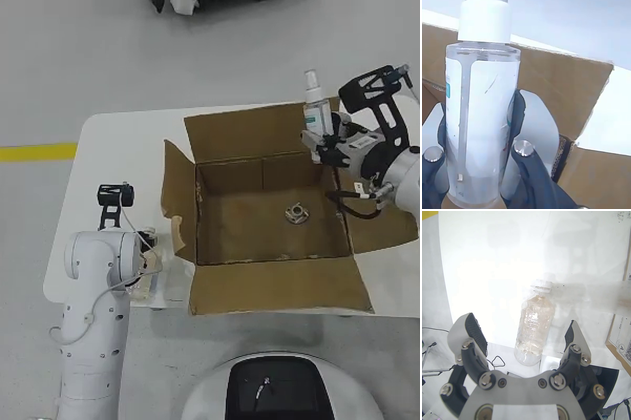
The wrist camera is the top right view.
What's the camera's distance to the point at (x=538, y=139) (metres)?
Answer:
Around 0.097 metres.
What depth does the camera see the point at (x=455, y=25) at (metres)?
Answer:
It's roughly 0.620 metres from the lens.
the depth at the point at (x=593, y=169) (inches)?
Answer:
The camera is 9.3 inches from the point at (x=593, y=169).
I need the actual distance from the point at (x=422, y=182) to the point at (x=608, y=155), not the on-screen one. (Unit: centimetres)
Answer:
21.4 centimetres or so.
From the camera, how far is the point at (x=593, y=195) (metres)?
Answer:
The camera is 0.214 metres from the point at (x=593, y=195).
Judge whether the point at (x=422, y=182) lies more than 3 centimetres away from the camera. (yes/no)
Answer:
yes
